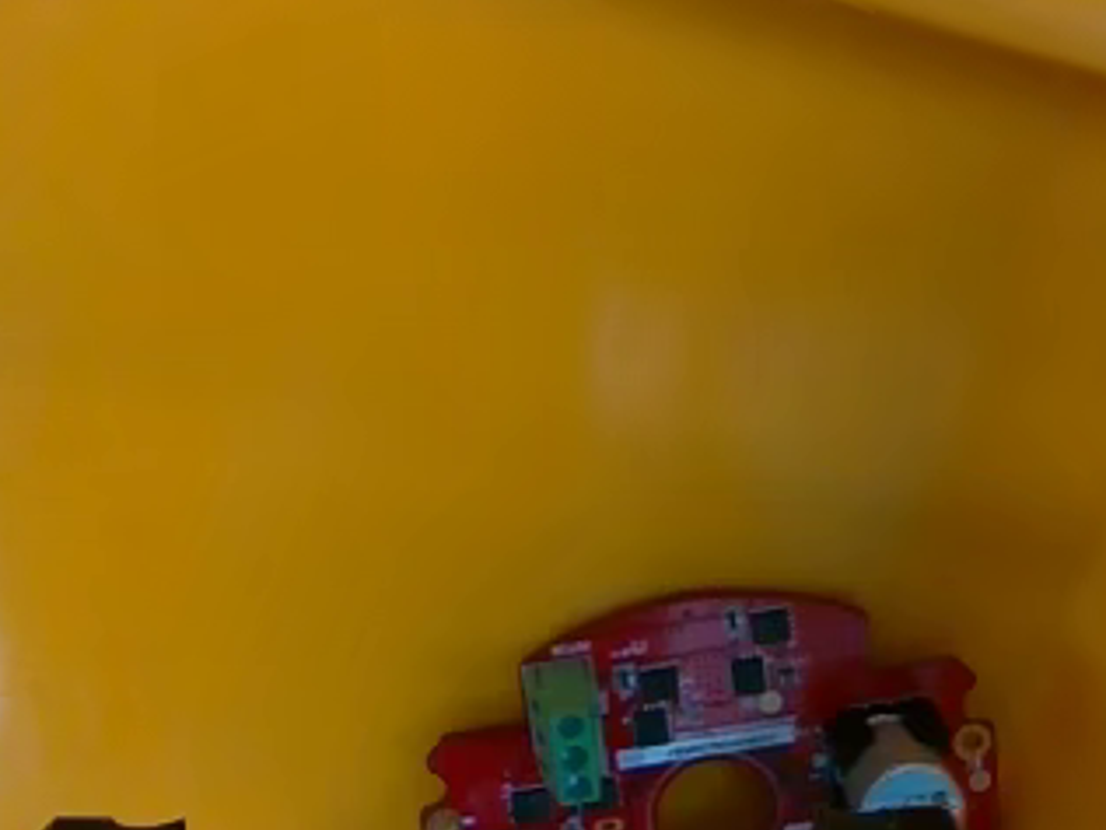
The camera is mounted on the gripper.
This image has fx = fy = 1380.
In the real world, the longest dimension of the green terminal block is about two centimetres.
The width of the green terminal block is one centimetre.
